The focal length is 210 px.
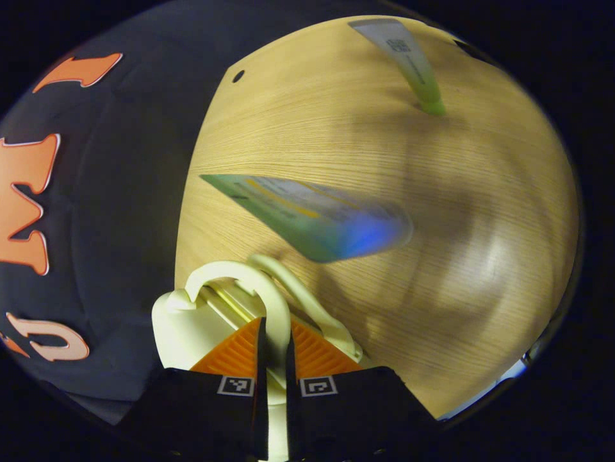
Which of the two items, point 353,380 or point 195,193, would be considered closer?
point 353,380

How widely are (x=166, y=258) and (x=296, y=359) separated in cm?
56.5

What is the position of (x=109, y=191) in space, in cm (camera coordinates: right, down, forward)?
(-45.8, -11.4, 30.3)

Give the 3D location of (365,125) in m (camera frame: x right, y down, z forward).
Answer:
(0.071, -0.134, 0.198)

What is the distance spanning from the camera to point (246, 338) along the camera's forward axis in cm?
11.1

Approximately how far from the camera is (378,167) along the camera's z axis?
0.19 m

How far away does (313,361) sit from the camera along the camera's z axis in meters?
0.09

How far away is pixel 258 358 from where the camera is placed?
9.1 cm

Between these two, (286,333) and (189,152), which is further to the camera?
(189,152)

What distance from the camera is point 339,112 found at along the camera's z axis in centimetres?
21.8

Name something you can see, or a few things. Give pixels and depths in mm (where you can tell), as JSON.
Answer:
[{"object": "green cap", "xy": [434, 108]}, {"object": "small cream suitcase", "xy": [179, 327], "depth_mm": 147}]

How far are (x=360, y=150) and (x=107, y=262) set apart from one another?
2.039ft

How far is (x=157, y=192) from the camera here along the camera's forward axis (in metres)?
0.42

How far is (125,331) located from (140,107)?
778 millimetres

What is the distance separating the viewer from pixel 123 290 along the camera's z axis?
0.38 m

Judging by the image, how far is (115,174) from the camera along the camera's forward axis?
30.7 cm

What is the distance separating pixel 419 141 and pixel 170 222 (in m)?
0.59

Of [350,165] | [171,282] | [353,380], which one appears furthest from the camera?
[171,282]
